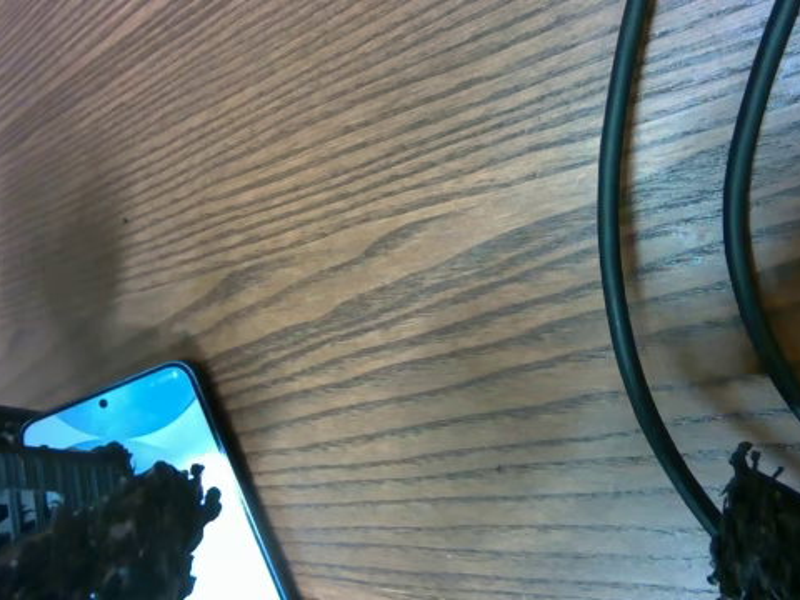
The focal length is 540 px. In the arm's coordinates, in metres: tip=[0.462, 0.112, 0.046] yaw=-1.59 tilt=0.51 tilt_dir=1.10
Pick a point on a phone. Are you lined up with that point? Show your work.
Phone: pixel (155, 415)
Spot straight below the gripper: (560, 392)
Gap right in the image ≈ -0.159 m
Gap up in the image ≈ -0.037 m
Image right, in the arm's axes = (cos(yaw), sin(yaw)) = (cos(-1.59), sin(-1.59)) = (-0.019, -1.000)
Image up, in the arm's axes = (-sin(yaw), cos(yaw)) = (1.000, -0.019)
Move = gap right · image right + gap up · image up = -0.159 · (-0.019, -1.000) + (-0.037) · (1.000, -0.019) = (-0.034, 0.160) m
Goal = tip + move = (0.462, 0.112) + (-0.034, 0.160) = (0.428, 0.272) m
Length of the move = √((-0.034)² + 0.160²) = 0.164 m
Lined up (within 0.02 m)? 0.164 ≥ 0.02, so no
